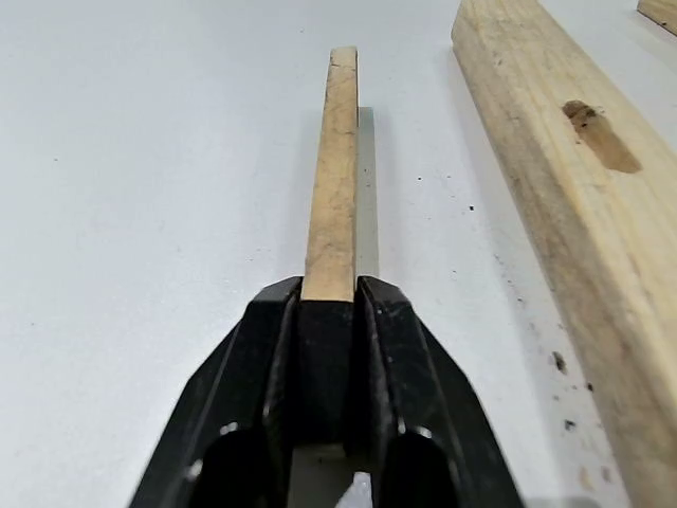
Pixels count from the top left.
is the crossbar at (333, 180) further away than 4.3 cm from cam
Yes
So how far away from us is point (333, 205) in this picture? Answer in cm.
9.4
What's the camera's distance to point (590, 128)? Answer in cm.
9.6
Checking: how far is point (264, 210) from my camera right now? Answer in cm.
11.4
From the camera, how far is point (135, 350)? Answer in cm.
9.1
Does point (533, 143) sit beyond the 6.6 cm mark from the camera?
Yes
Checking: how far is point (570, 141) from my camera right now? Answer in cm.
9.4
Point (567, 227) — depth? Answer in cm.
8.4
